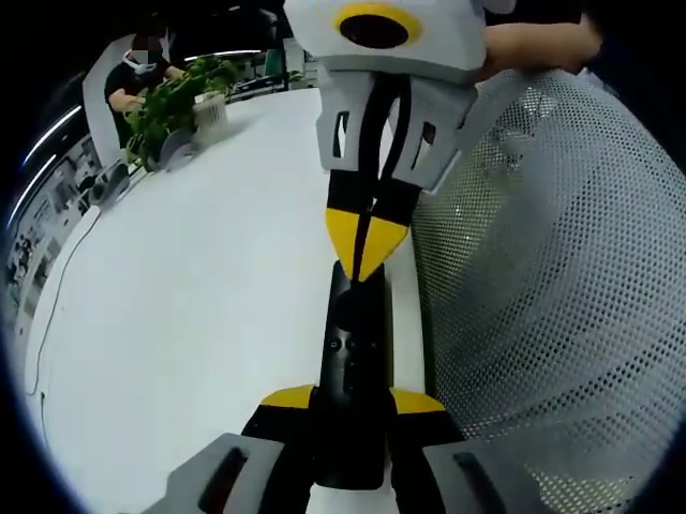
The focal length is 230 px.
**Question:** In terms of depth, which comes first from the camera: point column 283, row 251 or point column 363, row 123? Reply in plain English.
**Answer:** Pretty sure it's point column 363, row 123.

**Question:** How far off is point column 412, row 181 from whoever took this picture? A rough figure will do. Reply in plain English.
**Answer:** About 10 centimeters from the camera.

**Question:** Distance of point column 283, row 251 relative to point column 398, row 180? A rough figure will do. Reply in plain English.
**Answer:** Around 12 centimeters.

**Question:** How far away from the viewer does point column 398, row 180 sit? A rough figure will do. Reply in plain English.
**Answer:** About 10 centimeters.

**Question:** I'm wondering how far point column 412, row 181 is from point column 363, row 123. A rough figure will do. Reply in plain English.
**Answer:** It comes to 4 centimeters.

